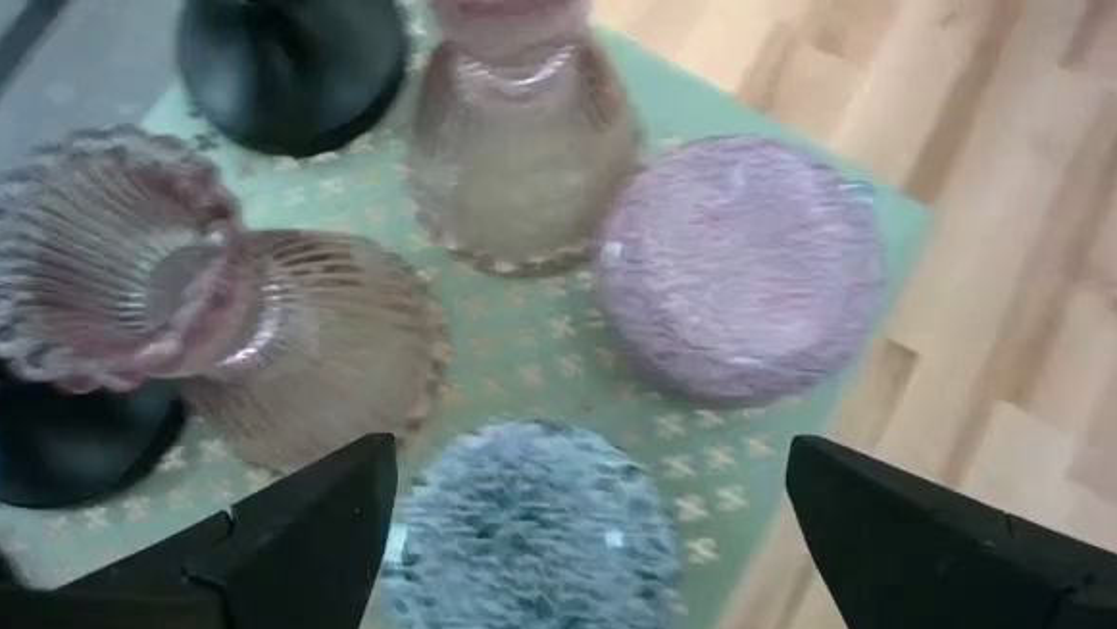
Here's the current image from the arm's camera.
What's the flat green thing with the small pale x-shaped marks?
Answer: A patterned mat or sheet
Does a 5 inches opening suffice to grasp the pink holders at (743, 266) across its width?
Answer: Yes
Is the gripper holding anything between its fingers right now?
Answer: No, nothing is gripped between the fingers.
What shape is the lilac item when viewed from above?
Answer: It looks round from above.
